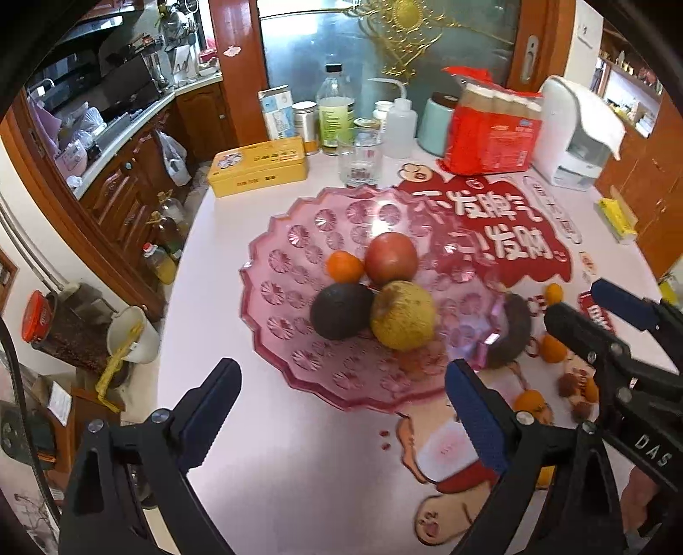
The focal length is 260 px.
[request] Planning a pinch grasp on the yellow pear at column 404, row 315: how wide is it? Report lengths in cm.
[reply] 7
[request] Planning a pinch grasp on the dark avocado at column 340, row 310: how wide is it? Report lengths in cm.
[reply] 6
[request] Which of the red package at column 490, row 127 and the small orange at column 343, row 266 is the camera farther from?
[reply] red package
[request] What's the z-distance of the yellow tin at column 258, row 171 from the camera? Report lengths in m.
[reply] 0.42
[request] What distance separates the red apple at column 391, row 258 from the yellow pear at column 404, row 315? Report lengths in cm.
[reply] 7
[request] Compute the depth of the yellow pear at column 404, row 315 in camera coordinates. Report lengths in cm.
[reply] 24
